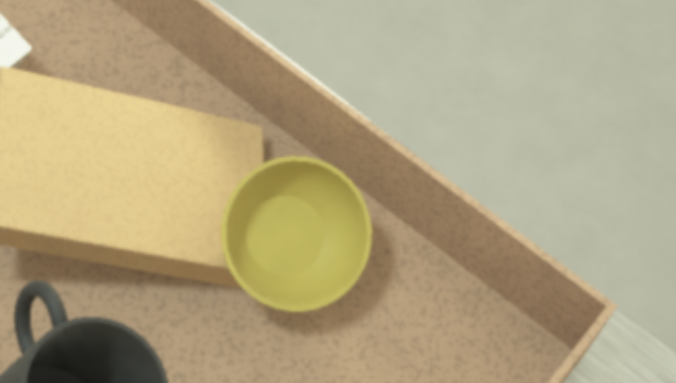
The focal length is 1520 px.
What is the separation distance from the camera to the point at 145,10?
1124mm

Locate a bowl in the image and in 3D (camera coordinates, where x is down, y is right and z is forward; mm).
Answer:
(295, 233), at (28, -28, 1030)

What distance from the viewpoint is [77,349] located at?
3.063 feet

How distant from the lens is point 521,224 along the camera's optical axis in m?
2.018

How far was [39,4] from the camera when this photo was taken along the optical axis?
44.70 inches

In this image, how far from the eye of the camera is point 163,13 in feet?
3.645

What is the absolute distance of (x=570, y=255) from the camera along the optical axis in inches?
78.94
